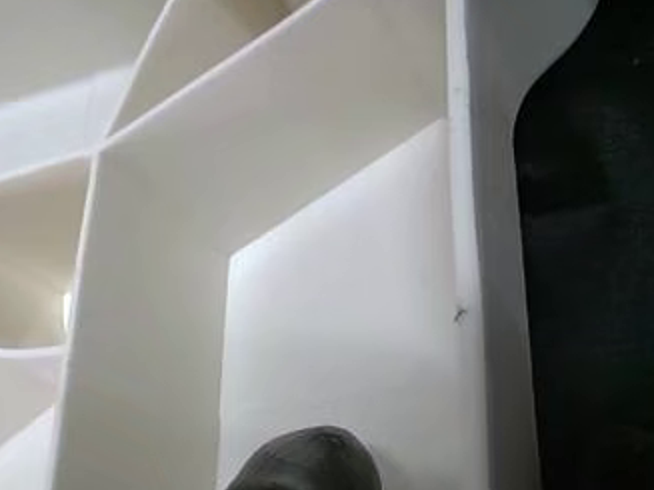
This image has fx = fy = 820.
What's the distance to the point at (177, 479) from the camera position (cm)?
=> 12.6
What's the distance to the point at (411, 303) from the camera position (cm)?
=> 13.0
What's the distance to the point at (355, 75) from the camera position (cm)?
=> 13.4
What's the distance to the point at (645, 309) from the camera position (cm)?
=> 11.2
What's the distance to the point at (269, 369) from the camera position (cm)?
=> 14.1
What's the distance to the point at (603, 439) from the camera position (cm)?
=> 10.4
